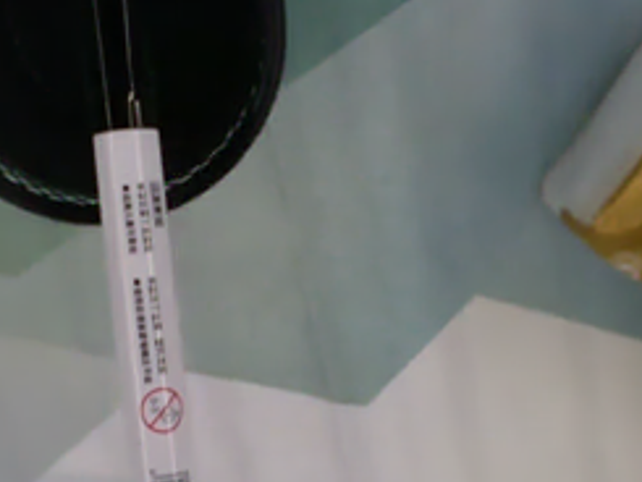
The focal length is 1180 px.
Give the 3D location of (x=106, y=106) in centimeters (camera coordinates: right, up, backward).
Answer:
(-3.1, 1.9, -16.9)

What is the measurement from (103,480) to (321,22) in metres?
0.17

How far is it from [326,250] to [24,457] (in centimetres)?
13.0

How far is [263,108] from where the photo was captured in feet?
0.93

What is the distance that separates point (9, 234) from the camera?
1.257 ft

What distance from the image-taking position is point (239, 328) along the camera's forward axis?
398 millimetres

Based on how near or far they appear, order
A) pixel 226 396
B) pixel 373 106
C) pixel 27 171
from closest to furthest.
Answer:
pixel 27 171 < pixel 373 106 < pixel 226 396

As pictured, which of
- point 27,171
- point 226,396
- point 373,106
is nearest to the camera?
point 27,171

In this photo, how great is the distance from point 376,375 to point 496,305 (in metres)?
0.05

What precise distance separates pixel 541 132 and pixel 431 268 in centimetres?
5.5

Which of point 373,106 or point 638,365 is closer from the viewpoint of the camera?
point 373,106

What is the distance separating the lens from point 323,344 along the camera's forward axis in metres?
0.40

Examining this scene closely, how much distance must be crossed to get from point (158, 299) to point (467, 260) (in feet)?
0.78

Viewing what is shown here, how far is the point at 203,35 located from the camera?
360 millimetres

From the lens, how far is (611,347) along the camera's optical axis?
1.337 feet

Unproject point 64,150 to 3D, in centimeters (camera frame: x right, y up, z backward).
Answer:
(-7.1, 2.5, -32.6)

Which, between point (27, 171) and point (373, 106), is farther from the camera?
point (373, 106)

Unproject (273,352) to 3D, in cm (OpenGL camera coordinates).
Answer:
(-1.6, -3.8, -40.1)

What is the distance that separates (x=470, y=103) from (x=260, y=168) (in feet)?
0.22

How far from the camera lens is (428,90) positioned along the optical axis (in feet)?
1.24

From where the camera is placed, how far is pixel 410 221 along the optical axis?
39.0 centimetres

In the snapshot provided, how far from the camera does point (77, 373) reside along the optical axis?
1.308 feet
